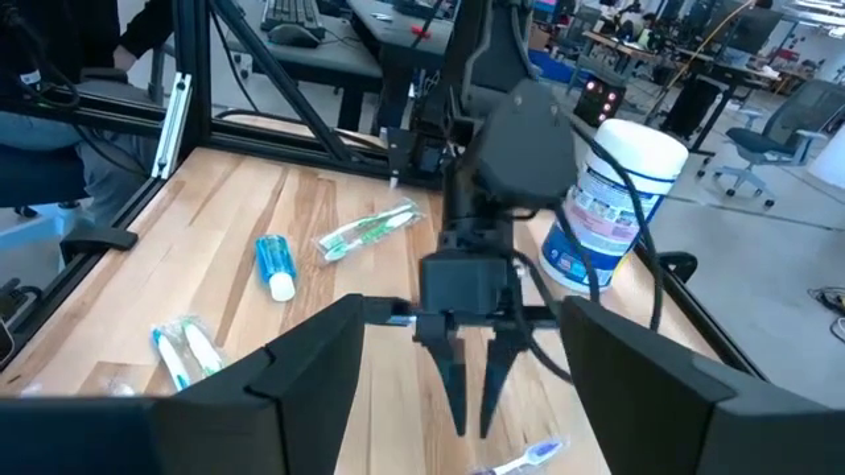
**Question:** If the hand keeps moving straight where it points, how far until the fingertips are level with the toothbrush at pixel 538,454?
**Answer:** 18.6 cm

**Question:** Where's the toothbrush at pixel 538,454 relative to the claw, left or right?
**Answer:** right

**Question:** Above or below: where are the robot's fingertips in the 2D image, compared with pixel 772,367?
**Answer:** above

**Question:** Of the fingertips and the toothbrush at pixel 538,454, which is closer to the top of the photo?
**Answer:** the fingertips

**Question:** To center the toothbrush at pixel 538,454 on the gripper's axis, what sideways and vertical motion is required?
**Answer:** right 8.9 cm, down 25.0 cm

